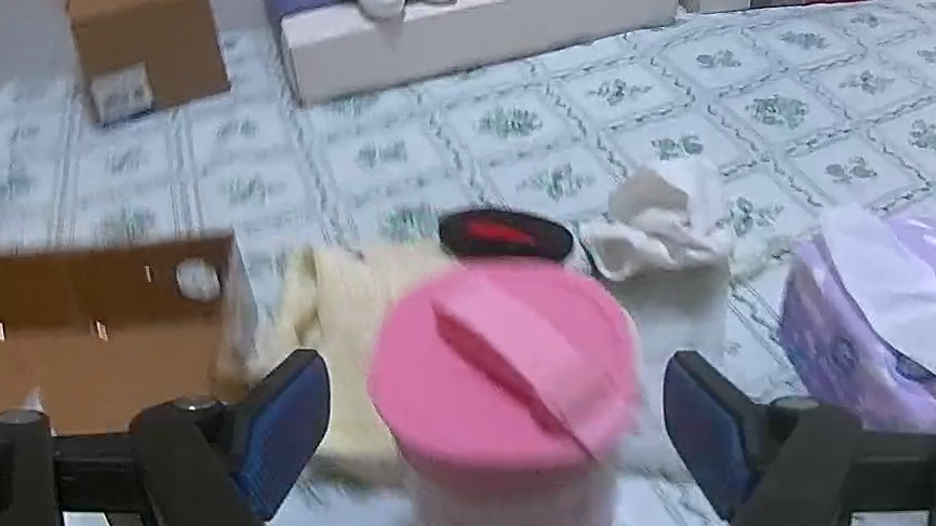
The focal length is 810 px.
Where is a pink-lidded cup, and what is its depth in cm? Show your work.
Location: (506, 390)
Endpoints: (385, 422), (634, 422)
Span in pixels = 634 - 385 = 249 px
Physical span: about 7.7 cm
Depth = focal length * physical span / span in pixels = 810 * 7.7 / 249 = 25.0 cm
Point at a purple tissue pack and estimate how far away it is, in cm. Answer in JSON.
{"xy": [842, 361], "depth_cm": 35.5}
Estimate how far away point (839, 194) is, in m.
0.521
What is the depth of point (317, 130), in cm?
61.8
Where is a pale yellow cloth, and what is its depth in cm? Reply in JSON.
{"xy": [337, 297], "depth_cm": 41.8}
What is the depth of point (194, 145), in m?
0.608
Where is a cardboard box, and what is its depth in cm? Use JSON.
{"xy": [139, 10], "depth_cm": 60.1}
